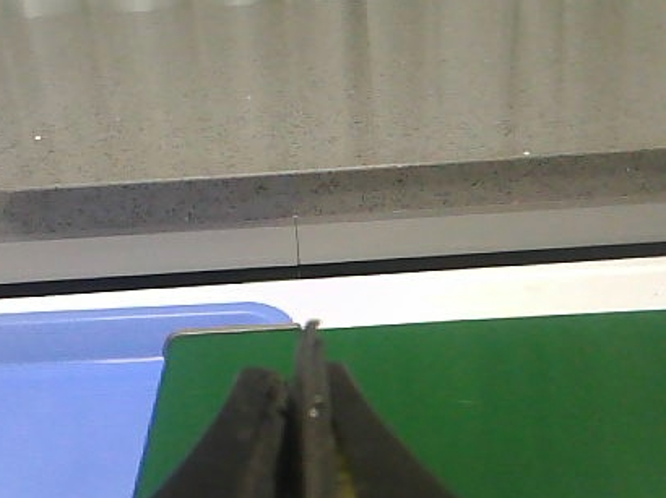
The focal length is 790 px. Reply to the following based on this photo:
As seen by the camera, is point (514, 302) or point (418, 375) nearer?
point (418, 375)

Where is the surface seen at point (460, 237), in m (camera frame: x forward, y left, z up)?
(0.638, -0.101, 0.009)

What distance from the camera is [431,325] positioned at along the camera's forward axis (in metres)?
0.461

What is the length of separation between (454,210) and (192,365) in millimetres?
271

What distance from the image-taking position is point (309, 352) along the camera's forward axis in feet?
0.369

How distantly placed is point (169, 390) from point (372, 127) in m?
0.334

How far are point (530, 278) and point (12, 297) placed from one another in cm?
41.6

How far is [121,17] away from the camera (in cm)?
108.2

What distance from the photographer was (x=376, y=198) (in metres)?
0.615

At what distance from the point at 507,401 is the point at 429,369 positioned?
4.5cm

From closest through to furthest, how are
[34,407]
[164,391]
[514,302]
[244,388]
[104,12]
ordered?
[244,388], [164,391], [34,407], [514,302], [104,12]

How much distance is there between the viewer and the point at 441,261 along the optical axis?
25.59 inches

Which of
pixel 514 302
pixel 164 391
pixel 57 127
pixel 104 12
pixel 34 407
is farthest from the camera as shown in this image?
pixel 104 12

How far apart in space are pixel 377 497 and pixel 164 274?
57.6cm

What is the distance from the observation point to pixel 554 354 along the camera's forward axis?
1.421 feet

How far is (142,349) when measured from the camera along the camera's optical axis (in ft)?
1.795

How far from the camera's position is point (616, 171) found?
0.613m

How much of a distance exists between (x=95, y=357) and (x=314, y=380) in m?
0.475

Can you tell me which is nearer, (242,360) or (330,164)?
(242,360)

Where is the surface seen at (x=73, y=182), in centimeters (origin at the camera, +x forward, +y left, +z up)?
(59.7, 19.7, 5.1)

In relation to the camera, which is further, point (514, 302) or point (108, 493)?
point (514, 302)

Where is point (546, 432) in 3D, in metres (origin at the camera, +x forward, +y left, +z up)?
(0.382, -0.099, -0.086)

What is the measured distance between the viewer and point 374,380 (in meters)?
0.421
